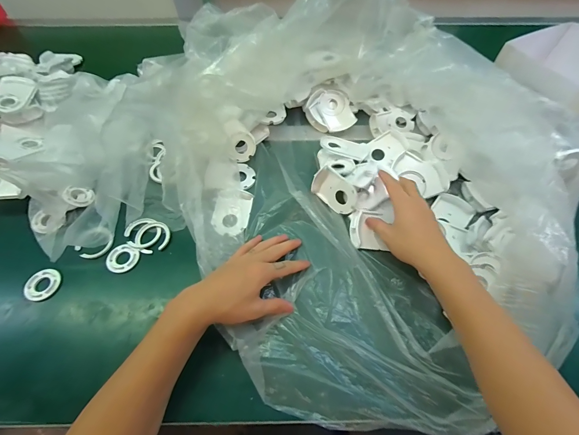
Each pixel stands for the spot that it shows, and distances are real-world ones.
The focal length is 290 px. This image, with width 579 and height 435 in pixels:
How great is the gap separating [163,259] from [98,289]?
9.2 cm

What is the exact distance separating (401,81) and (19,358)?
0.74 metres

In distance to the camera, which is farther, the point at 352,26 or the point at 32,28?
the point at 32,28

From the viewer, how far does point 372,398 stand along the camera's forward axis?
331 millimetres

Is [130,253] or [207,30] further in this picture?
[207,30]

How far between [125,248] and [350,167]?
373 mm

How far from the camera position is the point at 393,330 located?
1.170 feet

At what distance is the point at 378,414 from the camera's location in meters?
0.33

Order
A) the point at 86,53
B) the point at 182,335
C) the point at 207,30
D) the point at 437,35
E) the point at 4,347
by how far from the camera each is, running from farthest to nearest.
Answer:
the point at 86,53 > the point at 207,30 > the point at 437,35 > the point at 4,347 > the point at 182,335

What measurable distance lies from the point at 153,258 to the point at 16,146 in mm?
322

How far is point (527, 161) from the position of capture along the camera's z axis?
0.38 metres

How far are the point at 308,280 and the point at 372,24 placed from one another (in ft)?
1.43

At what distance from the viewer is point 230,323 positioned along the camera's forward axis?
0.34m

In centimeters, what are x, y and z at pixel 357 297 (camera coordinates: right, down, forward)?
(9.4, 11.1, 40.8)

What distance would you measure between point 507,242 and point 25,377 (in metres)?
0.63

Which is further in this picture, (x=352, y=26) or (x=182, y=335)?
(x=352, y=26)

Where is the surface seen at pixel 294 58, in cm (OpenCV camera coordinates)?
(0.8, -27.4, 50.9)

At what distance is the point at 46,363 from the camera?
35.9 cm

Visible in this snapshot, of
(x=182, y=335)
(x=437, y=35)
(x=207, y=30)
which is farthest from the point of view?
(x=207, y=30)

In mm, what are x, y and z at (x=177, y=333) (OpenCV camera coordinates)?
(-116, 120, 306)

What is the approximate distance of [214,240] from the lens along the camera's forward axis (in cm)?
42.9

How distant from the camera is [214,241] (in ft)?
1.40

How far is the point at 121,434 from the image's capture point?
0.28m
